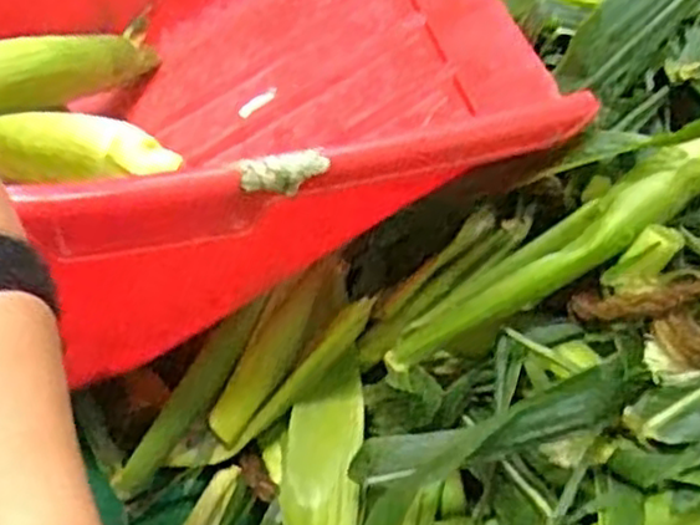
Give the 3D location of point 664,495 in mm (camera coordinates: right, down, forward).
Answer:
(137, 102, 379)

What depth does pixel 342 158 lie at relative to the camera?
1.443 ft

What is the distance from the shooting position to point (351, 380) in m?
0.524

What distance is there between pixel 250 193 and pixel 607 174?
8.03 inches

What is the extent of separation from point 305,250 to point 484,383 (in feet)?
0.412

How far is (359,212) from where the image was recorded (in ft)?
1.590

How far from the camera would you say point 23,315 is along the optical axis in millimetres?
260

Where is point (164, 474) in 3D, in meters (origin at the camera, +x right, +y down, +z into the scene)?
(-0.114, 0.131, 0.543)

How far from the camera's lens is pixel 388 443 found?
1.465 ft

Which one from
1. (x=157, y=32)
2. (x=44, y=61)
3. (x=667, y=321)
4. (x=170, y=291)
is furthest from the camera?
(x=157, y=32)

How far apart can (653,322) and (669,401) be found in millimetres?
46

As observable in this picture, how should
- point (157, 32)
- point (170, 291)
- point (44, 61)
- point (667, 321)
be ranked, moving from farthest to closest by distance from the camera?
point (157, 32) → point (44, 61) → point (170, 291) → point (667, 321)

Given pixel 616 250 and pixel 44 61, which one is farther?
pixel 44 61

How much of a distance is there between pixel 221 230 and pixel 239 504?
18.2cm

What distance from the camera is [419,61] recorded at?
610 mm

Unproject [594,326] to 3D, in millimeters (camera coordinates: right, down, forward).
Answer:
(124, 33, 442)

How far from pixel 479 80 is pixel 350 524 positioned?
0.935ft

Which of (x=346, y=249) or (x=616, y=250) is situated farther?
(x=346, y=249)

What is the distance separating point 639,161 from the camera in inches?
17.97

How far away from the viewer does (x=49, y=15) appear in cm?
84.5

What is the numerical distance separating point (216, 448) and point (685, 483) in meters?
0.283

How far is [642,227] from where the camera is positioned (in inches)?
17.61

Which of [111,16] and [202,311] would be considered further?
[111,16]
